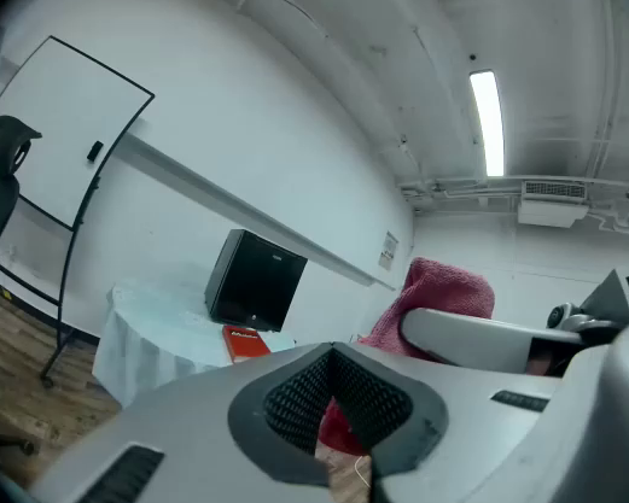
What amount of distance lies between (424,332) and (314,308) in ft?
6.726

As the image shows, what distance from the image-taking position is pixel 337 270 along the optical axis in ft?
7.181

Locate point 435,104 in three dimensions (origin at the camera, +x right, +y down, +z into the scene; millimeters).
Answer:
(1227, -1569, 1348)

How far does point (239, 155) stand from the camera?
4.036ft

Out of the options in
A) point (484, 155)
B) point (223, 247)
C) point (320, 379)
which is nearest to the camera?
point (320, 379)

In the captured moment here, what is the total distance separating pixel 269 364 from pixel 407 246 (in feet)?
11.011

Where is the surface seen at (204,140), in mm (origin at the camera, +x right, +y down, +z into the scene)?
(-776, -763, 1066)

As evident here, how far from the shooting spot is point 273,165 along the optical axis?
1406 mm

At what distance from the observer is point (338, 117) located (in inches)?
68.52

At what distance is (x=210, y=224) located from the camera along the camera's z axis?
4.271 ft

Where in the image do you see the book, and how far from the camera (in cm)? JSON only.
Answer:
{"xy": [249, 341], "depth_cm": 71.6}

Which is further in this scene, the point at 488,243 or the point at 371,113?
the point at 488,243

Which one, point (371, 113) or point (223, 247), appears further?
point (371, 113)

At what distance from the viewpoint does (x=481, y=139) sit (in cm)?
136.5

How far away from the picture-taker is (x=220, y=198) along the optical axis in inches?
51.88

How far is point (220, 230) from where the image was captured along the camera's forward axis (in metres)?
1.348

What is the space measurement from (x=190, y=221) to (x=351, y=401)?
4.898ft

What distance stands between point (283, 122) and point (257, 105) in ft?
0.841
